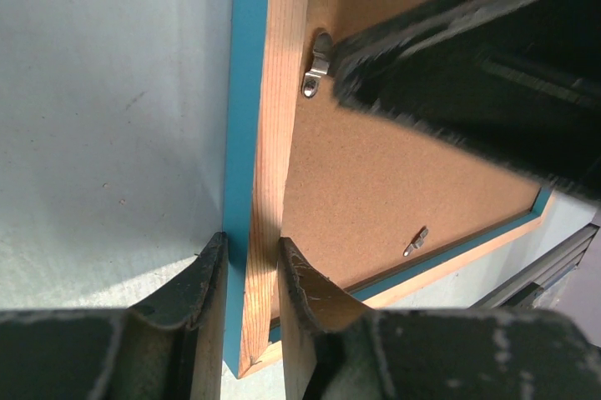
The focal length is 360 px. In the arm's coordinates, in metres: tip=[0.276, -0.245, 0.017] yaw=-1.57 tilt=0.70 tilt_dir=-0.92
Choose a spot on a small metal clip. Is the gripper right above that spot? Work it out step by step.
Small metal clip: at (317, 72)
Spot straight below the gripper: (248, 236)
Error right in the picture ≈ 0.028 m
Error up in the picture ≈ 0.066 m
Picture right, in the arm's axes = (cos(yaw), sin(yaw)) = (cos(-1.57), sin(-1.57)) = (0.001, -1.000)
Picture up, in the arm's axes = (-sin(yaw), cos(yaw)) = (1.000, 0.001)
Move = error right · picture right + error up · picture up = 0.028 · (0.001, -1.000) + 0.066 · (1.000, 0.001) = (0.066, -0.028) m
New position = tip + move = (0.276, -0.245) + (0.066, -0.028) = (0.342, -0.273) m
Distance to move = √(0.066² + (-0.028)²) = 0.072 m
Lined up (within 0.02 m)? 0.072 ≥ 0.02, so no
